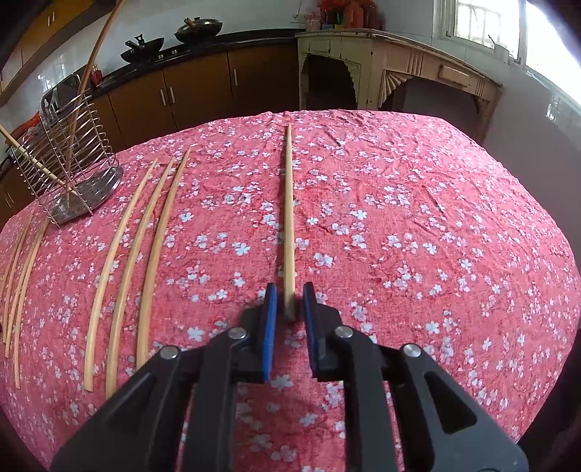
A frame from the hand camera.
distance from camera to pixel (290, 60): 989 millimeters
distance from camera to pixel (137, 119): 965 millimeters
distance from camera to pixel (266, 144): 247 millimeters
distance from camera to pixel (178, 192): 195 millimeters
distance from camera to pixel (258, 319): 88 millimeters
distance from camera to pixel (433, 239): 153 millimeters
